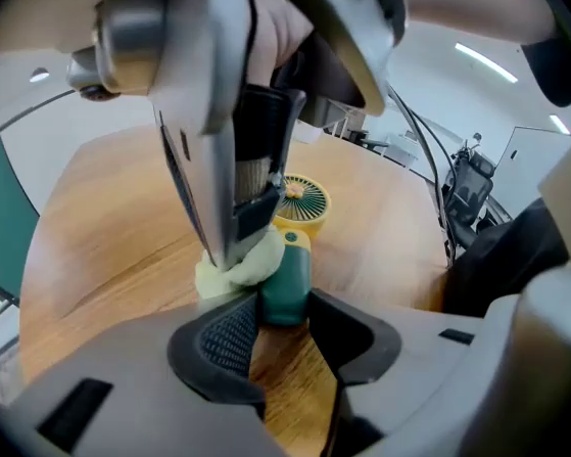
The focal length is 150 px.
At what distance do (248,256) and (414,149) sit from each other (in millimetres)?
4934

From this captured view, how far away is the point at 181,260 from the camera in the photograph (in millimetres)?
120

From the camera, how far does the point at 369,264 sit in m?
0.158

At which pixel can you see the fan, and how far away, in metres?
(291, 263), 0.105 metres

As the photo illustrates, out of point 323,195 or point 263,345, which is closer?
point 263,345

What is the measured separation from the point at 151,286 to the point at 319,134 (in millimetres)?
554

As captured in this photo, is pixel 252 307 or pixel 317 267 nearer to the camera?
pixel 252 307

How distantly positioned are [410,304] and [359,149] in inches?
24.56

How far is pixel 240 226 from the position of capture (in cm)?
6.8

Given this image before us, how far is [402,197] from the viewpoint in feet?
1.017

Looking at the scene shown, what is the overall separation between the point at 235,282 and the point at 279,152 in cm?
7.4

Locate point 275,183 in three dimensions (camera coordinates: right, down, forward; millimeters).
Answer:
(-5, -20, 68)

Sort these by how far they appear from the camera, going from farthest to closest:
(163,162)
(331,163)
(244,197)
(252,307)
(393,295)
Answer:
(331,163)
(163,162)
(393,295)
(252,307)
(244,197)

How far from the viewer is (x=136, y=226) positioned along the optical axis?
0.129 metres

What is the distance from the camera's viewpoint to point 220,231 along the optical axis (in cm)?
6.3

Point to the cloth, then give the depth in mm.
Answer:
[246,265], 86 mm

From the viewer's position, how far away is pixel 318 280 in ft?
0.441

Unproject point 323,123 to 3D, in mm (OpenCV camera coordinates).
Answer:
(24, -65, 83)

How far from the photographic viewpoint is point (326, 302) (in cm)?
7.6
